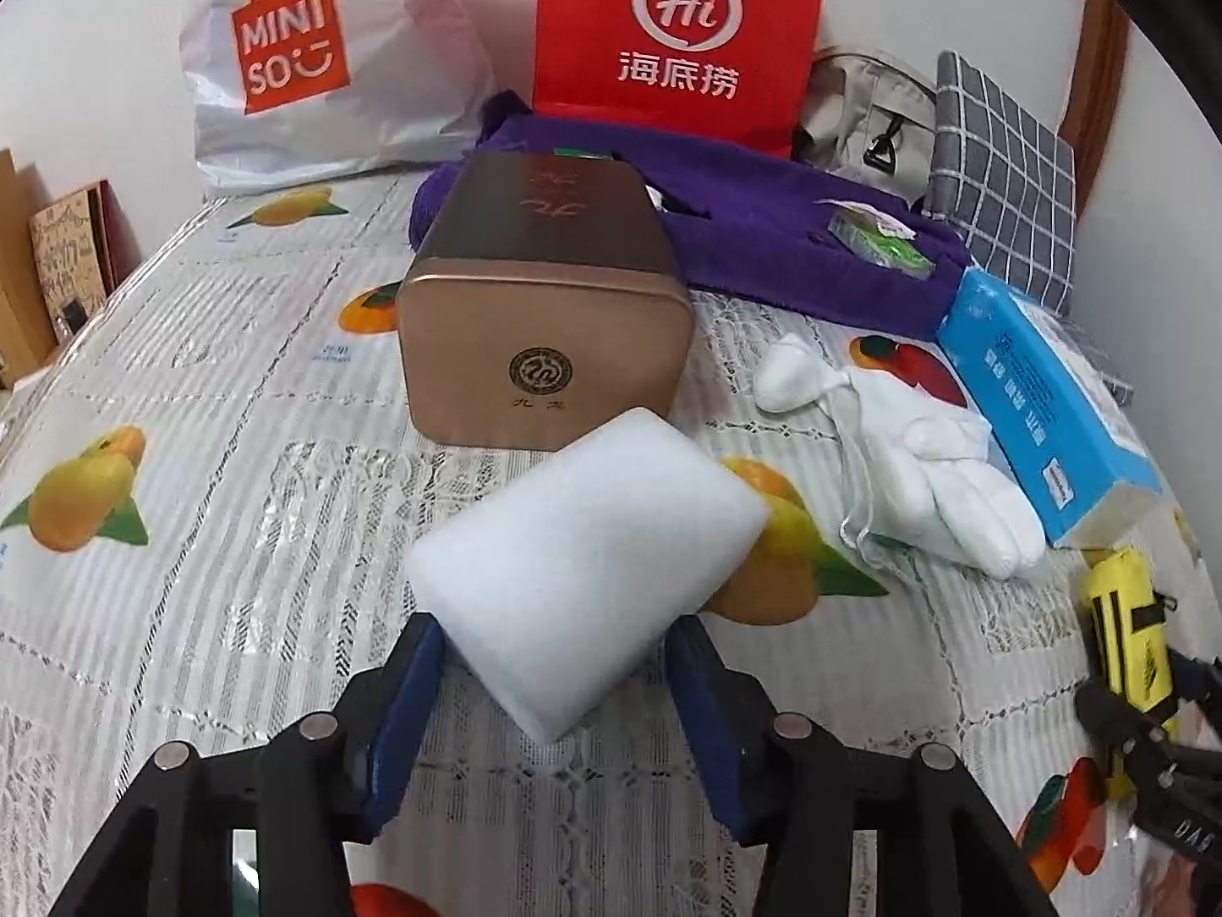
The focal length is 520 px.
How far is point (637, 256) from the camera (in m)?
0.133
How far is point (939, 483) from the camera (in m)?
0.148
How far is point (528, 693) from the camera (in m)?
0.100
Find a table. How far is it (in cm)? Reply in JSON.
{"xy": [166, 584], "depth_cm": 12.6}
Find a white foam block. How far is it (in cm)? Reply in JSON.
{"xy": [589, 562], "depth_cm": 11.5}
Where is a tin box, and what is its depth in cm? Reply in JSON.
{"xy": [546, 330], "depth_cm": 13.3}
